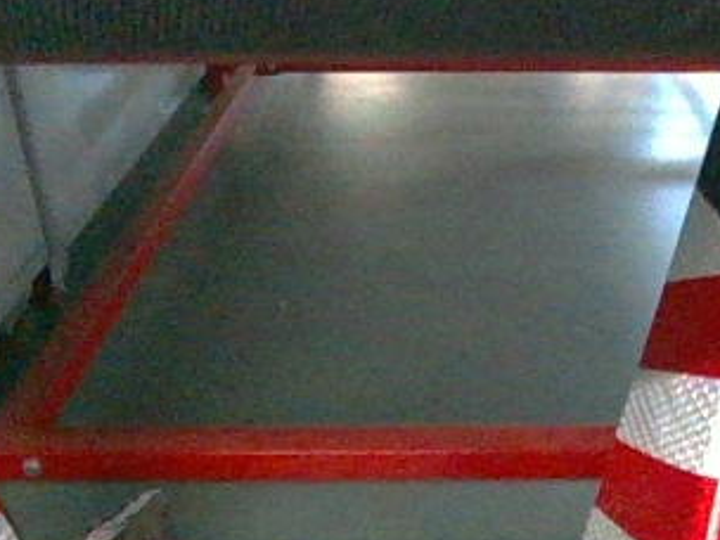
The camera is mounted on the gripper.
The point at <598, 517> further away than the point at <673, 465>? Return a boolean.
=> true
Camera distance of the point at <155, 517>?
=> 10.0 centimeters
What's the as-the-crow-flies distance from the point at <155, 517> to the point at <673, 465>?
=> 52.1 centimeters
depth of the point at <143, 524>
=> 9.8 centimeters
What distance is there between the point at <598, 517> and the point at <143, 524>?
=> 63.7 centimeters
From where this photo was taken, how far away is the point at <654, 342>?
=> 59.6 centimeters
